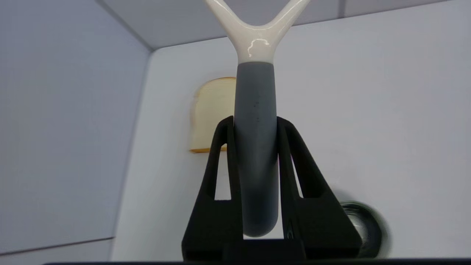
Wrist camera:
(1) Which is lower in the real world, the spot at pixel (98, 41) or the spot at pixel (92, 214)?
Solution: spot at pixel (92, 214)
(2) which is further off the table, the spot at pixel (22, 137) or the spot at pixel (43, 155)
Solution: spot at pixel (22, 137)
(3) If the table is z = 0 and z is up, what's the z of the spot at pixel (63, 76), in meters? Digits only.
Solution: 0.162
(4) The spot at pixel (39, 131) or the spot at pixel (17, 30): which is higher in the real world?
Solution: spot at pixel (17, 30)
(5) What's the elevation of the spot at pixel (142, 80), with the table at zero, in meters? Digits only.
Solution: 0.000
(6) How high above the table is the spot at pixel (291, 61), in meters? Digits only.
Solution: 0.000
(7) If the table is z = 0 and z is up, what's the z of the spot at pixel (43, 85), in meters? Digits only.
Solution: 0.183
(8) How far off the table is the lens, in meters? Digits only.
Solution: 0.376
